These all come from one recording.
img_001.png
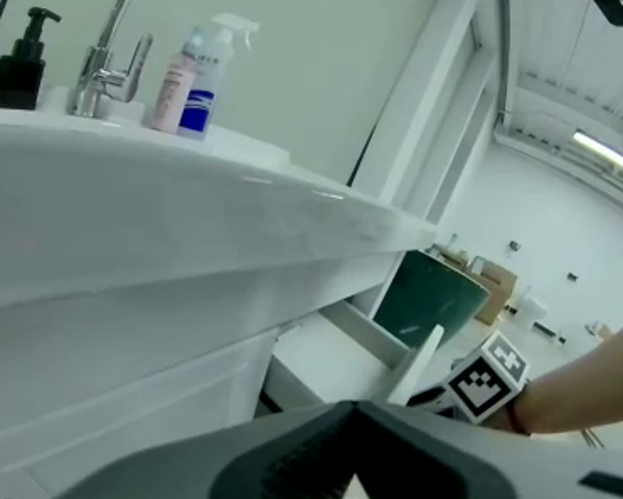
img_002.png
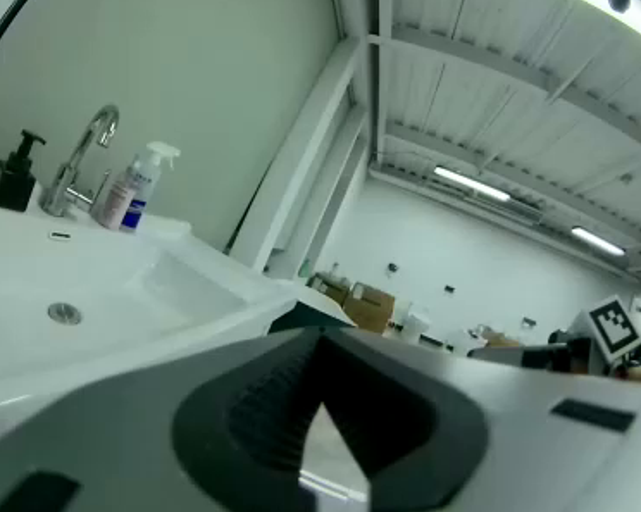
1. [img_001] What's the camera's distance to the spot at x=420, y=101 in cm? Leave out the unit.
122.4
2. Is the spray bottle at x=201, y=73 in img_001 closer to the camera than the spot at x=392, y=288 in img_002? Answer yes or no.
yes
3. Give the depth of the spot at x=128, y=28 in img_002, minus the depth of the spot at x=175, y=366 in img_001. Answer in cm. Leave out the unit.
29.2
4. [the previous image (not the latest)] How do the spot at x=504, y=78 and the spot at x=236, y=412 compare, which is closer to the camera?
spot at x=236, y=412
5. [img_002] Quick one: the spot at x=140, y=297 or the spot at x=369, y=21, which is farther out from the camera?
spot at x=369, y=21
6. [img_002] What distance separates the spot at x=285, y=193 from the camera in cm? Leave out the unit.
165.8
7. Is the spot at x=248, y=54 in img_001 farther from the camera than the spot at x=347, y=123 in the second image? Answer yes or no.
no
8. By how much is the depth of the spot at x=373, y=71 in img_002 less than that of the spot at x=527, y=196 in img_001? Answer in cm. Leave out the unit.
67.6
